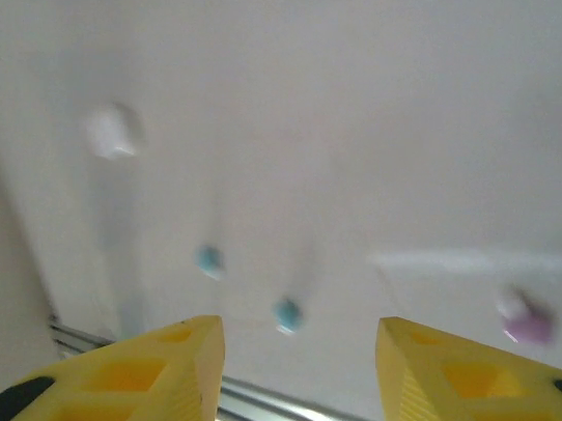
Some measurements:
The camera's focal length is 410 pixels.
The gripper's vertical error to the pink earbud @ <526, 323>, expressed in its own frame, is 0.080 metres down.
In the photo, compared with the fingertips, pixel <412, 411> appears lower.
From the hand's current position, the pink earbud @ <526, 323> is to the right.
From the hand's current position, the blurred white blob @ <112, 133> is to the left.
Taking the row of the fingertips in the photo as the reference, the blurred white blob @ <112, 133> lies above it.
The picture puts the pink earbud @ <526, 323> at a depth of 0.204 metres.
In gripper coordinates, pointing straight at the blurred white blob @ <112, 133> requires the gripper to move down.
